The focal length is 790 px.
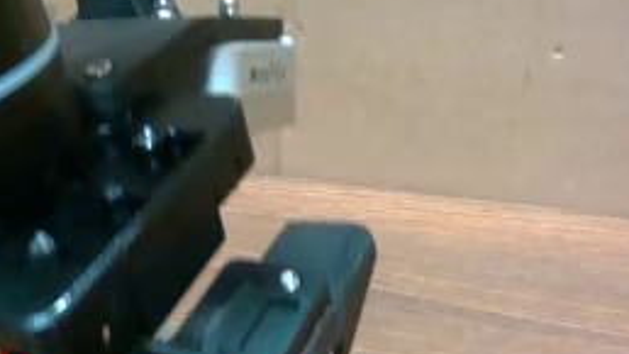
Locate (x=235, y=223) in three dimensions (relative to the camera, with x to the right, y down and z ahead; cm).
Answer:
(-5.9, 3.4, 57.4)

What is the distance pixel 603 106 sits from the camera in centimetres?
58.7

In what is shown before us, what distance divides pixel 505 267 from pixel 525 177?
0.11 metres

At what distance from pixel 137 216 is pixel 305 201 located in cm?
49.3

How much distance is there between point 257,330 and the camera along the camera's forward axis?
127mm

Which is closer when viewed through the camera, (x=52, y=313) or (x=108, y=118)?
(x=52, y=313)

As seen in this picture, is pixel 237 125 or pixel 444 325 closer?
pixel 237 125

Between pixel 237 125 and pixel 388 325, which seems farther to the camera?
pixel 388 325

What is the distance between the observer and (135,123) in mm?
145

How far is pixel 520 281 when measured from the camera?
519mm

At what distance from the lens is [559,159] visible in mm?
608

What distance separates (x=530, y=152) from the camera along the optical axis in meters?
0.61

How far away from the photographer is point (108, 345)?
11.3 cm

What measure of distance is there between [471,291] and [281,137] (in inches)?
8.44

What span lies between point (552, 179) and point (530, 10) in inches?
4.94

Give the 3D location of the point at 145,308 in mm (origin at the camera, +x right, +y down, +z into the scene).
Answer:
(-26, 20, 120)

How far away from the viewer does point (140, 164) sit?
13.3 centimetres

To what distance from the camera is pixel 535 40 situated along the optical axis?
1.899 ft

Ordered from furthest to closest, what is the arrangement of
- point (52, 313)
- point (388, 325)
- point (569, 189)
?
point (569, 189)
point (388, 325)
point (52, 313)

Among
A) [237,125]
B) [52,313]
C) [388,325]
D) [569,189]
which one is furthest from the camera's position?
[569,189]

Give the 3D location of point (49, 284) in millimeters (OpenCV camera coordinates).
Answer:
(-38, 15, 108)
